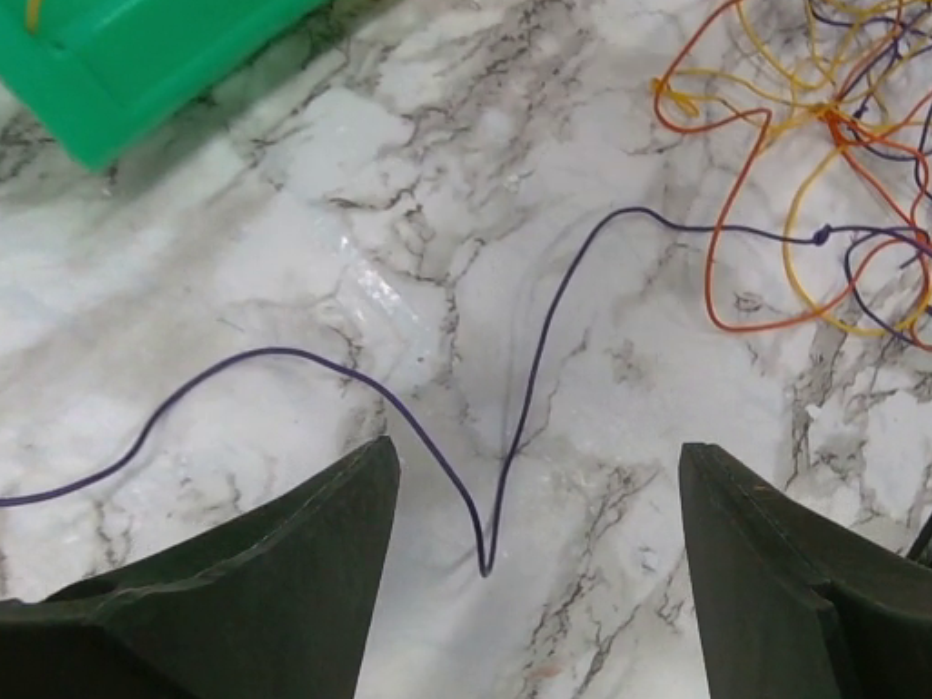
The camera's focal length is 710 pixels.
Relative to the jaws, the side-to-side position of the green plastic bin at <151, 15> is 0.096 meters to the left.
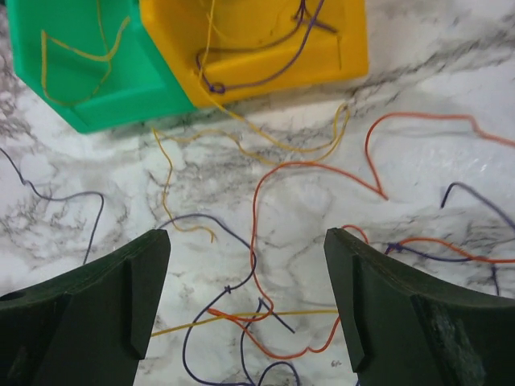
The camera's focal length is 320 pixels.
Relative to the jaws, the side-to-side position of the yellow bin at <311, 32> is 0.037 meters to the right.
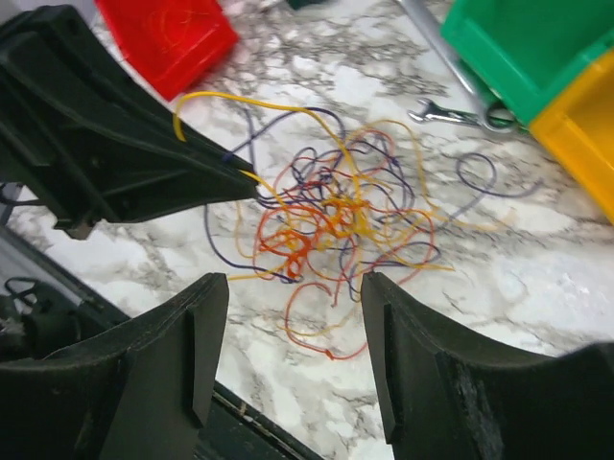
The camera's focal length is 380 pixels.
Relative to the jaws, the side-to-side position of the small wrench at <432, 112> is 0.130 meters to the right.
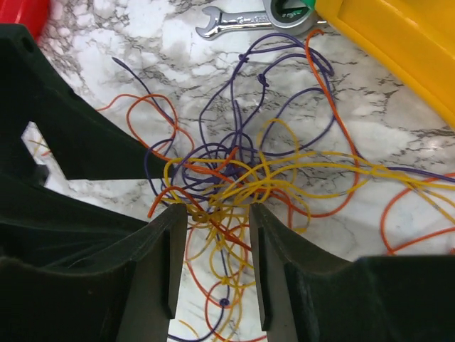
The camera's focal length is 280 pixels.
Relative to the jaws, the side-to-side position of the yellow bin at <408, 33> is 0.083 meters to the right.
